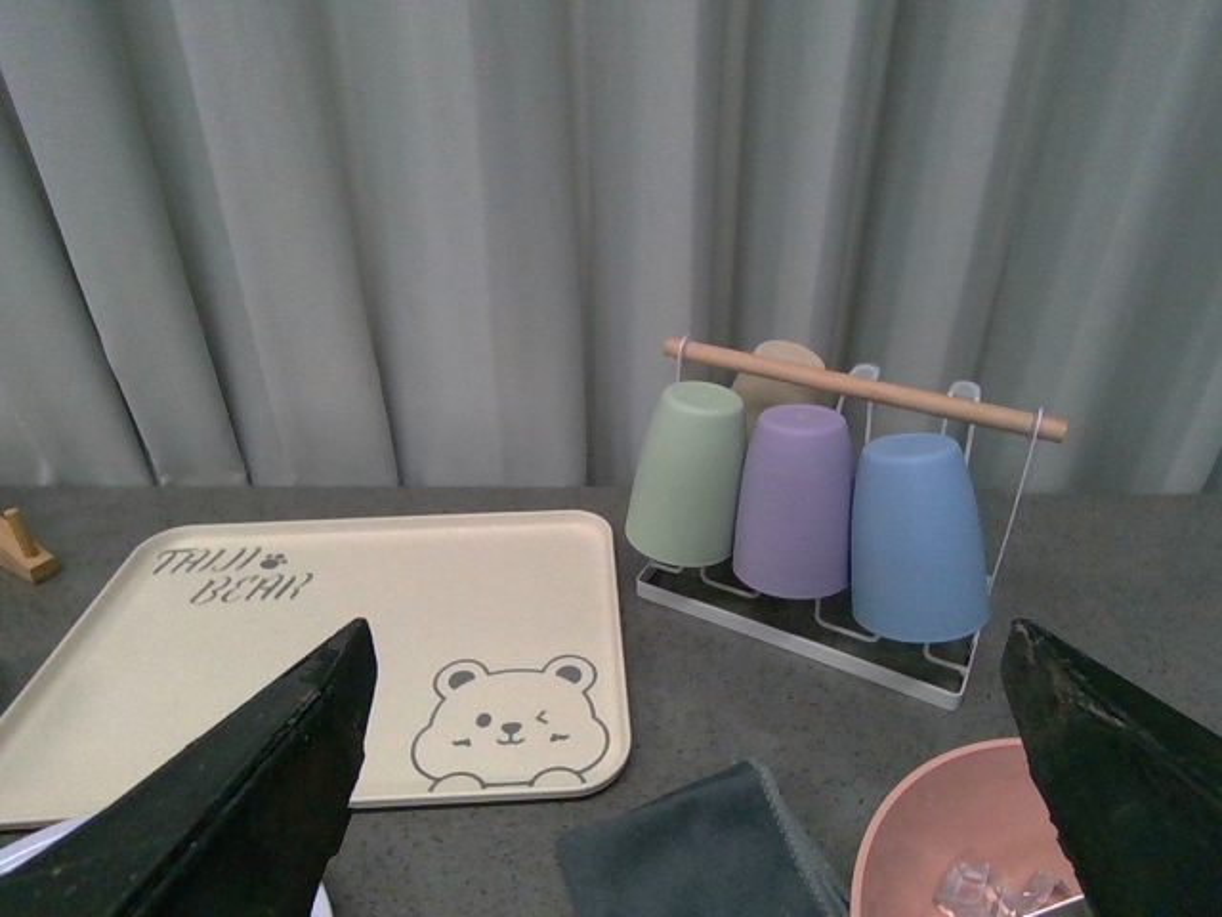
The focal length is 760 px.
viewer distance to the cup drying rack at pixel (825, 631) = 20 inches
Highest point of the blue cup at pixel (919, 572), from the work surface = 6 inches
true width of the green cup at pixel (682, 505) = 3 inches
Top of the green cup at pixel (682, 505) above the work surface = 6 inches
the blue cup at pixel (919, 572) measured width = 3 inches
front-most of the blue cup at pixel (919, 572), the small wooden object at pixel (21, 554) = the blue cup
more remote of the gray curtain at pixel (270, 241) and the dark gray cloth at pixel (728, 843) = the gray curtain
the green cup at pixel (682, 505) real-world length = 5 inches
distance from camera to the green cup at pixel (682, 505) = 19 inches
